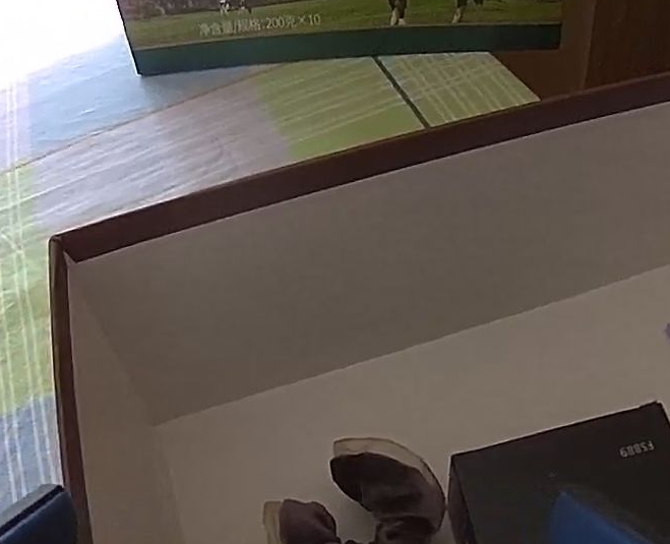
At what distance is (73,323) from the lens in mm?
213

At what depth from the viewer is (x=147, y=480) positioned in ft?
0.813

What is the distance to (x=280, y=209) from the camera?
235 millimetres

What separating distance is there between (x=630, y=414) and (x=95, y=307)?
183 millimetres

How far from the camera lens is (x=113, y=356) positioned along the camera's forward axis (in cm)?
25.5

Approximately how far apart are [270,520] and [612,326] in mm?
170

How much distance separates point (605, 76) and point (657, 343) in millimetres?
565

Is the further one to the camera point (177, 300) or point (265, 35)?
point (265, 35)

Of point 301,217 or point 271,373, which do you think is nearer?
point 301,217

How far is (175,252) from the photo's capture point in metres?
0.236

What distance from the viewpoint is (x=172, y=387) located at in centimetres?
28.7

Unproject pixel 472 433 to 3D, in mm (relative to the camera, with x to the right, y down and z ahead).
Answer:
(54, 63, 288)

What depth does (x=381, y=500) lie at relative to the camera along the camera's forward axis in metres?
0.240

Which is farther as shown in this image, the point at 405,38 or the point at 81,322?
the point at 405,38

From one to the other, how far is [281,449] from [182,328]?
2.60 inches

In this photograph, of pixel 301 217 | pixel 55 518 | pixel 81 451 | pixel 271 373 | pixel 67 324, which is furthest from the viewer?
pixel 271 373

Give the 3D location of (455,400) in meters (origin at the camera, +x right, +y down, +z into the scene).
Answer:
(0.049, 0.051, 0.298)

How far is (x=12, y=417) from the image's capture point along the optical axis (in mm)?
314

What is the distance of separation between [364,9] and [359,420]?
251 mm

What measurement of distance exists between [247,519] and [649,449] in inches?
5.81

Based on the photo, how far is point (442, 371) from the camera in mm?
307

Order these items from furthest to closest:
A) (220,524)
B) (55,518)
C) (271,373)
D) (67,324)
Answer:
(271,373), (220,524), (67,324), (55,518)

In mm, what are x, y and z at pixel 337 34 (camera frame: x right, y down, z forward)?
(2, -143, 442)
